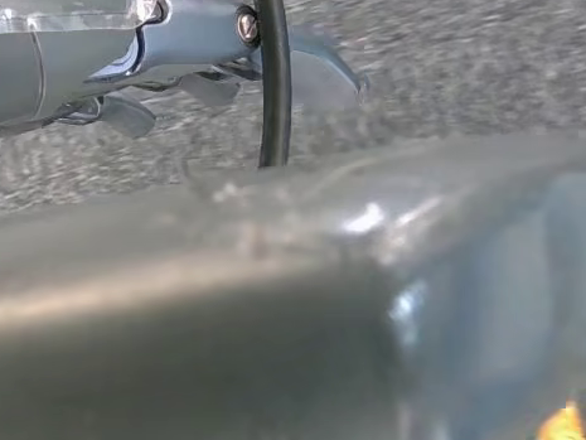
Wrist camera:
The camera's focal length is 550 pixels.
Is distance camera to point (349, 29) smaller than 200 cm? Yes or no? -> yes
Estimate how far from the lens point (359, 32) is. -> approx. 71.7 cm
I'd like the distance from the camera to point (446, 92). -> approx. 70.1 cm
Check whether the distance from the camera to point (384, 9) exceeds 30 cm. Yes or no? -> yes
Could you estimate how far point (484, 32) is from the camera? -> approx. 70.0 cm
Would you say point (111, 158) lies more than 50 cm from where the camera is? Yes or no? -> yes
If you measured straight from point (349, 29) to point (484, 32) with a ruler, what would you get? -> approx. 16.1 cm
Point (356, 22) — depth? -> approx. 71.9 cm
